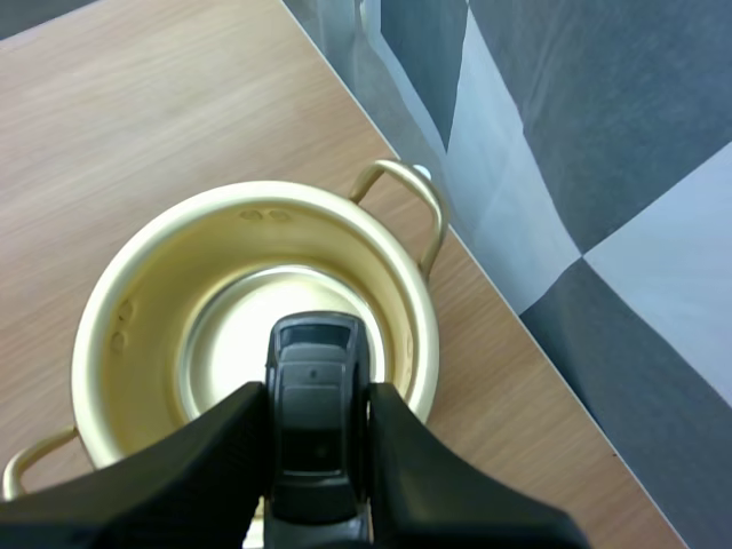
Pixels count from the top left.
Between the dark car near <311, 396> and pixel <676, 184>, the one more in the foreground is the dark car near <311, 396>.
The range from the camera to pixel <260, 112> is 286 millimeters.
The photo places pixel <224, 161> at a depth of 281 millimeters.
Between pixel <55, 467> and pixel <68, 64>, the nearer to the camera turns out to be pixel <55, 467>.
